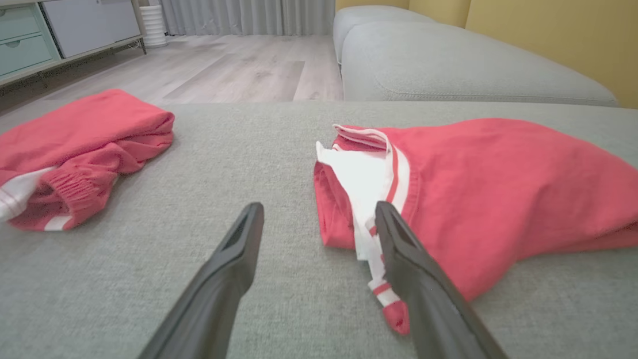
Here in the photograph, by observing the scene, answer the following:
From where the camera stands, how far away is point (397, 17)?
5.101ft

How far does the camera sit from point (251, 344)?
13.5 cm

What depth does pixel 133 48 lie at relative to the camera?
2.65m

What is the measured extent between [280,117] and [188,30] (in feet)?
12.31

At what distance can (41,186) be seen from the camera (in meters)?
0.19

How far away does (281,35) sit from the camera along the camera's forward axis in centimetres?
330.9

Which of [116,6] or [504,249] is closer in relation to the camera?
[504,249]

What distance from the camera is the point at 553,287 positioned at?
0.15m

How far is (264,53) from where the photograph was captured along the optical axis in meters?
2.47

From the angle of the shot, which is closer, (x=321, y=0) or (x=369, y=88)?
(x=369, y=88)

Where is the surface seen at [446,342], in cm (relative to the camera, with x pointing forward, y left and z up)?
(6.1, -2.9, -3.6)

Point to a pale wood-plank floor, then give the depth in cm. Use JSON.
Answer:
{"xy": [226, 66], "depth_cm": 209.1}

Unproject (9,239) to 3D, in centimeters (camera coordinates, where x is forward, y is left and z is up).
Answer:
(19.1, 22.5, -4.3)

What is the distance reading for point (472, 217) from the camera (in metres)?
0.16

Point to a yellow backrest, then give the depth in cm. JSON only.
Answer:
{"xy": [583, 25], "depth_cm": 73.0}

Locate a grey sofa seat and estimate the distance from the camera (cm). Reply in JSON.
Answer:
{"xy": [456, 66], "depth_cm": 64.2}

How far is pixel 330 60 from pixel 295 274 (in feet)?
7.58

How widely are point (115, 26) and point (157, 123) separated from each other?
2.53 m

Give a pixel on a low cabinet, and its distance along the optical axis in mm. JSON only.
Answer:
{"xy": [36, 31], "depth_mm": 1489}

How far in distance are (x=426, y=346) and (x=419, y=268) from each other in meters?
0.02

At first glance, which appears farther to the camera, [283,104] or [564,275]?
[283,104]
